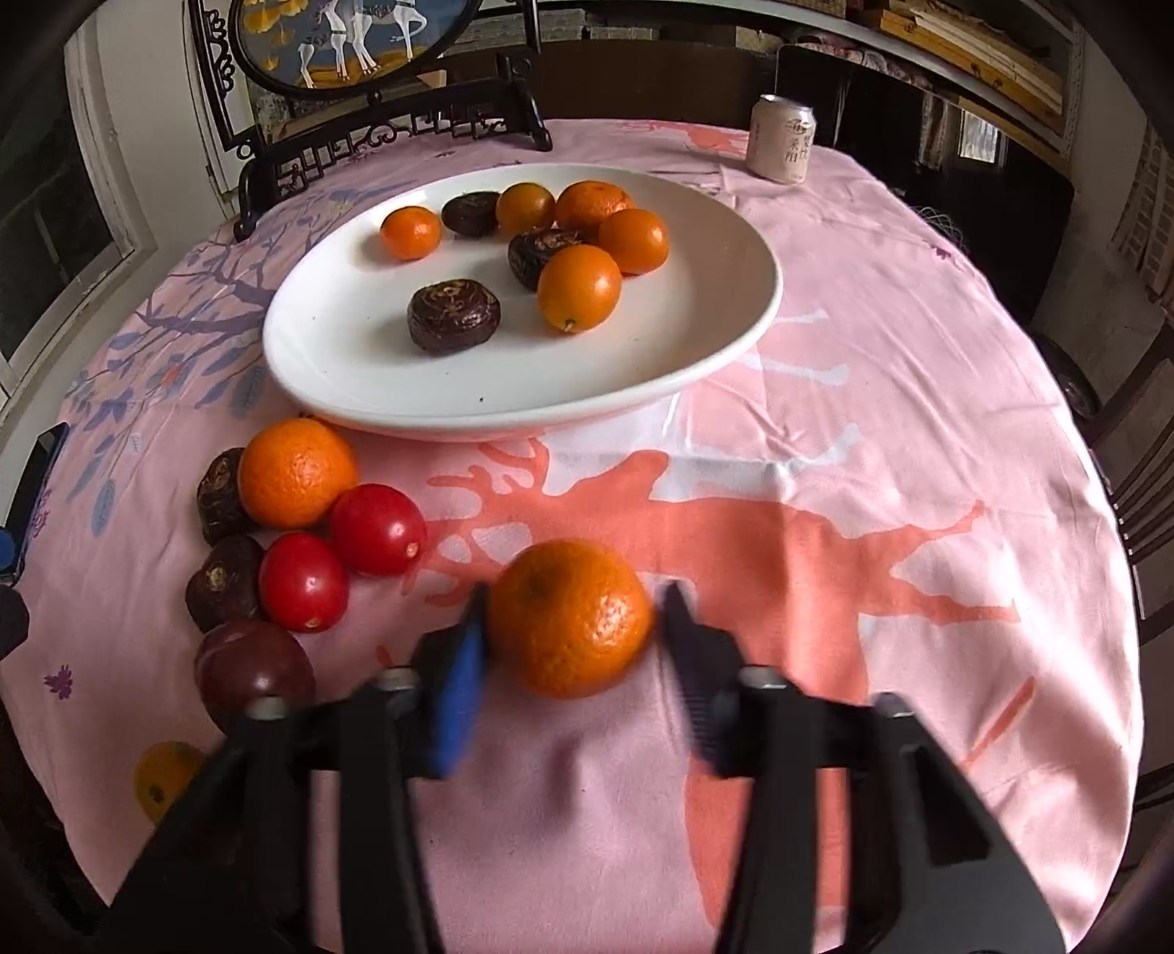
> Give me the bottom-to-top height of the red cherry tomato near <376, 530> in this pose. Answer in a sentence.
As it sits, the red cherry tomato near <376, 530> is 2.3cm tall.
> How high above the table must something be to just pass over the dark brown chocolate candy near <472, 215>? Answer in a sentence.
The top of the dark brown chocolate candy near <472, 215> is 2.7cm above the table.
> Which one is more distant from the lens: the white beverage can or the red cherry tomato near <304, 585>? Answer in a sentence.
Measured from the camera, the farther of the white beverage can and the red cherry tomato near <304, 585> is the white beverage can.
